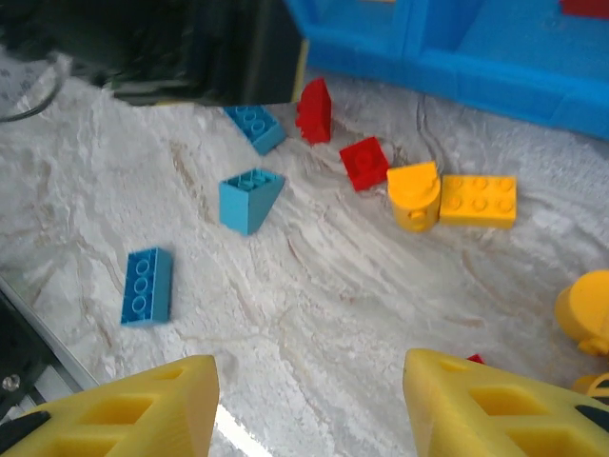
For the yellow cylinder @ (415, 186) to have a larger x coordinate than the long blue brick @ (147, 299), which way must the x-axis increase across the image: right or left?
right
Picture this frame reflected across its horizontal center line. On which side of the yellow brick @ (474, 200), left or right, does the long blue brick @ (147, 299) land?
left
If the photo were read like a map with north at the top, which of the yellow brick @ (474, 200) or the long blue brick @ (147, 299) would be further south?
the long blue brick
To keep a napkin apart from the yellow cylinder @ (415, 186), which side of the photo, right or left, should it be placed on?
left
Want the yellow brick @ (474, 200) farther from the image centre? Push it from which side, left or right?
left
